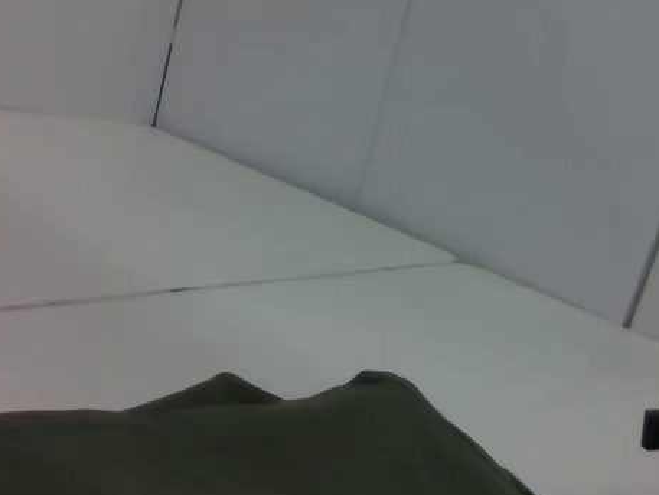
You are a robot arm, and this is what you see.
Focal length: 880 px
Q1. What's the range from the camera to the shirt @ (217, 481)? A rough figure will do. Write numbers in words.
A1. three hundred eighty-two millimetres

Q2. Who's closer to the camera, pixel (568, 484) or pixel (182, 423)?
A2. pixel (182, 423)

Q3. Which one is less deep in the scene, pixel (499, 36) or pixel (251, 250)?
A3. pixel (251, 250)

